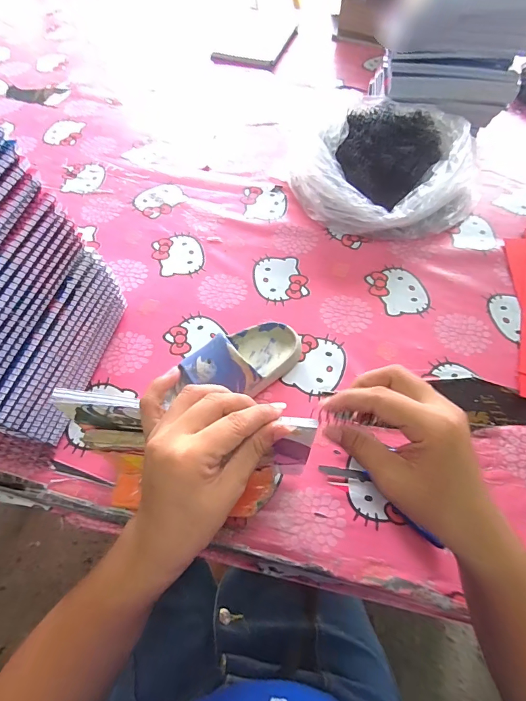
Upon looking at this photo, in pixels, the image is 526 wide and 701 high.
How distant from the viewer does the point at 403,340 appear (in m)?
0.48

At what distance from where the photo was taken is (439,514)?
22.4 centimetres

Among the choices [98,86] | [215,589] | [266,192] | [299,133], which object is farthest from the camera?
[98,86]

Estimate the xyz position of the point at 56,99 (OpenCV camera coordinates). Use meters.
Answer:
(-0.433, -0.526, 0.793)

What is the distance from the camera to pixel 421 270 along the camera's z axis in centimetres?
54.1

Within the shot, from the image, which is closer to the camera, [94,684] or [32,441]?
[94,684]

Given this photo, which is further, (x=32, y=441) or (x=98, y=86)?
(x=98, y=86)

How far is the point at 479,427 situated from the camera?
42.1cm

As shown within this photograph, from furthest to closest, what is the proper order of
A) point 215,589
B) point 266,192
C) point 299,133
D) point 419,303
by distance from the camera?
point 299,133 → point 266,192 → point 419,303 → point 215,589

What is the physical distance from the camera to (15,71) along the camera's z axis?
0.85m

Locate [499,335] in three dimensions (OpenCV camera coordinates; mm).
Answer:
(299, -19, 477)

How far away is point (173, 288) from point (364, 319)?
0.27 meters

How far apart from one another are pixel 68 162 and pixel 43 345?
471 millimetres

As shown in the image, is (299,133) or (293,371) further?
(299,133)

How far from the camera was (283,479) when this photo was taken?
397 mm

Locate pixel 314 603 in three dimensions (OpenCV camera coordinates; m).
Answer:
(0.062, 0.301, 0.450)

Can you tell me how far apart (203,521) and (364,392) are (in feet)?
0.42

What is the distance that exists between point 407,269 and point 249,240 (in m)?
0.23

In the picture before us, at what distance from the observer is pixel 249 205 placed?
0.61 metres

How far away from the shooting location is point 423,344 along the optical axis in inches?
18.71

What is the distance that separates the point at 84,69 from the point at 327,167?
27.30 inches

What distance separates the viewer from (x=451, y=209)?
55.4cm

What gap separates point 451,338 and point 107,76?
888mm
